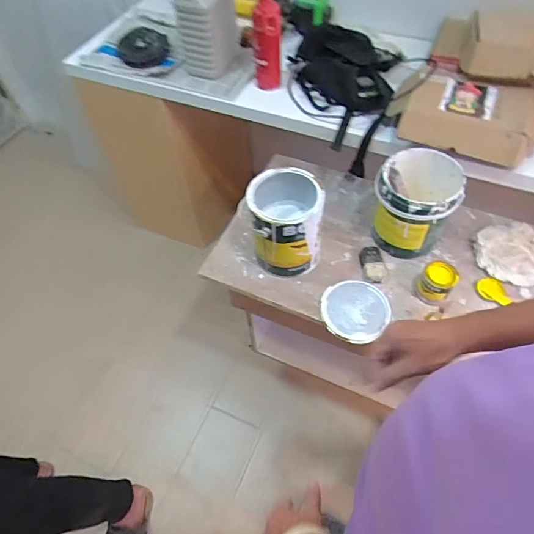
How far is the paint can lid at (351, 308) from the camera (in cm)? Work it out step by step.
Edges: (319, 312), (391, 312)
Real size ≈ 16.8 cm
Size in pixels = 391 − 319 = 72 px
Focal length ≈ 410 px
Distance = focal length × real size / size in pixels = 410 × 16.8 / 72 = 95.7 cm
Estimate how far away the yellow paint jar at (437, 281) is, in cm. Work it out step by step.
Edges: (450, 263), (421, 299)
Real size ≈ 10.8 cm
Size in pixels = √((450 − 421)² + (299 − 263)²) = 46 px
Distance = focal length × real size / size in pixels = 410 × 10.8 / 46 = 96.3 cm
